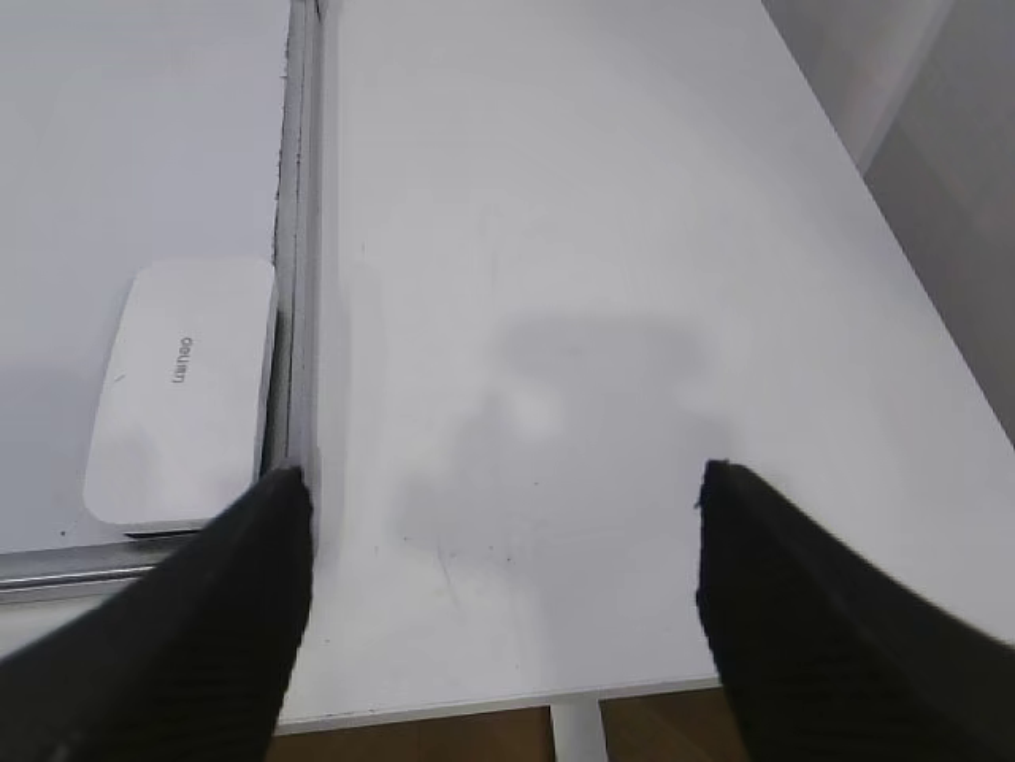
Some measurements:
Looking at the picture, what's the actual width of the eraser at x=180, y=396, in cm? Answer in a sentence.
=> To grasp the eraser at x=180, y=396, the gripper must open about 6.4 centimeters.
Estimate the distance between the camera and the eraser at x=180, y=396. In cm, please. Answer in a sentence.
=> The camera is separated from the eraser at x=180, y=396 by 30.9 centimeters.
